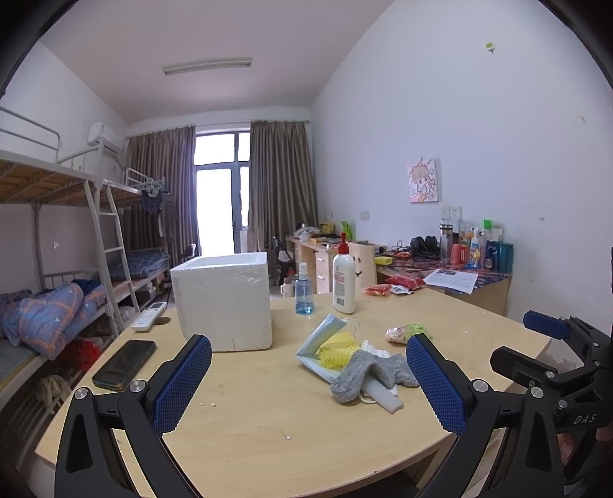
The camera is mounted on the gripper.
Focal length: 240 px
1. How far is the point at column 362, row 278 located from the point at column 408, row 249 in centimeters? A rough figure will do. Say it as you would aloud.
Forty-nine centimetres.
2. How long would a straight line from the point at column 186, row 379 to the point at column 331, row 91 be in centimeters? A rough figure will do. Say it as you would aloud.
Three hundred sixty-eight centimetres.
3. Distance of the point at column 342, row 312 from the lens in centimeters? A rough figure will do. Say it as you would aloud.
Fifty-eight centimetres.
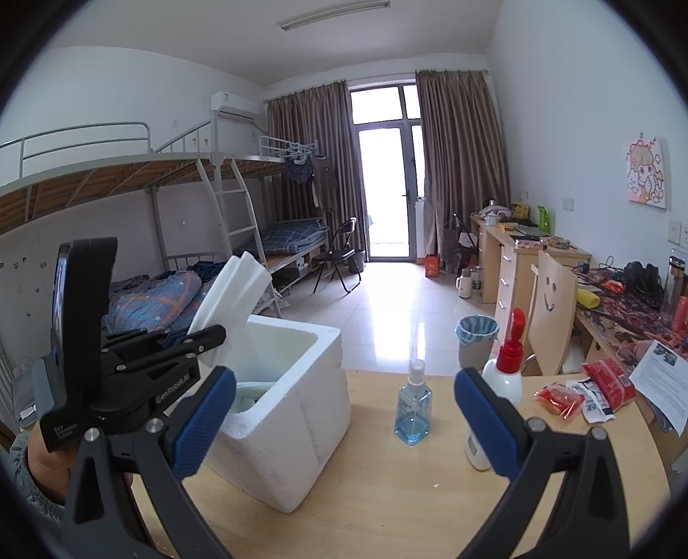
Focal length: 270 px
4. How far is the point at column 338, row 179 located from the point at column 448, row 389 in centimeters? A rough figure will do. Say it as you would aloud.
Three hundred forty-six centimetres.
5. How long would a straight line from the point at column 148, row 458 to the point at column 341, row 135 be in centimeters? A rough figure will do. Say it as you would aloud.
Three hundred eighty-three centimetres.
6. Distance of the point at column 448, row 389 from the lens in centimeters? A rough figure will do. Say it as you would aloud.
Thirty-nine centimetres.
